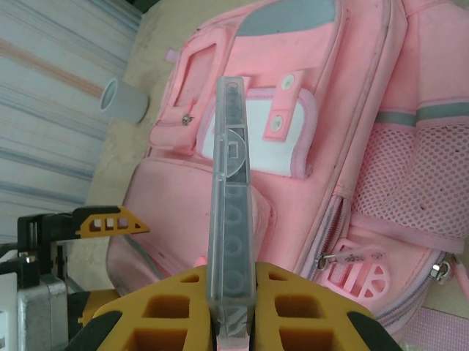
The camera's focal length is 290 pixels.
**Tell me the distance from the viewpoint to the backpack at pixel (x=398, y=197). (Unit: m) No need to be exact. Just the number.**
0.18

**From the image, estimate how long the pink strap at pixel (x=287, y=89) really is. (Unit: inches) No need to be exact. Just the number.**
2

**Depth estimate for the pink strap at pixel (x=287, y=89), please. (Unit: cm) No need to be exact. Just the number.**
22

